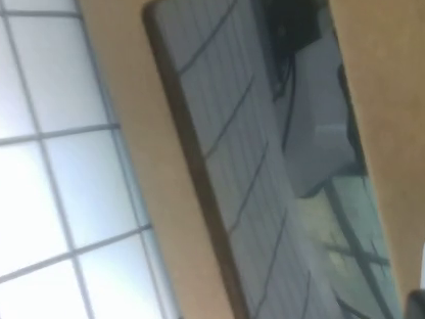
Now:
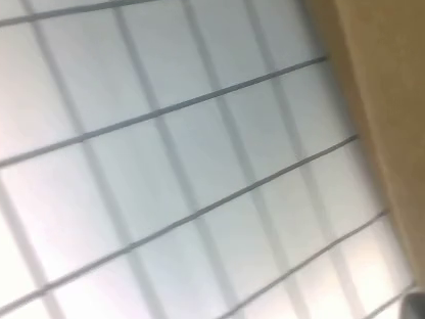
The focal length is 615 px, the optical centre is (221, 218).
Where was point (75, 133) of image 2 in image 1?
out of view
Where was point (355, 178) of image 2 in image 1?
[142, 277]
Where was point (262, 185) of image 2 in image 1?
[2, 282]
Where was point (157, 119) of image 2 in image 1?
out of view
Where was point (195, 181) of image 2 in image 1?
out of view
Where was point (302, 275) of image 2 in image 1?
out of view
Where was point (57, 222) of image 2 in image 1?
out of view
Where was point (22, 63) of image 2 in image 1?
out of view
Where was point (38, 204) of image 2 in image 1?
out of view
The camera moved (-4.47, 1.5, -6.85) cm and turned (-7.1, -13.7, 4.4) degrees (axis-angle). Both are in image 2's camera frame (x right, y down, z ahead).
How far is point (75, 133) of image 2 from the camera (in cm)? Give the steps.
Match in image 1: out of view, so can't triangulate
Estimated depth ~ 25.3 cm
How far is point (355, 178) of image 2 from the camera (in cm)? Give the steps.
Match in image 1: (142, 277)
Lens distortion: small
With the camera's turn undone = (142, 277) rotated by (7.1, 13.7, -4.4) degrees = (292, 200)
Shift in x = 292 - 355 = -63 px
Pixels from centre = 292 - 221 = 71 px
Depth = (focal length * move right - pixels from centre * move ahead) / shift = (615 * (-4.47) - 71 * (-6.85)) / (-63) = (-2749.05 - (-486.35)) / (-63) = -2262.7 / (-63) = 35.9 cm
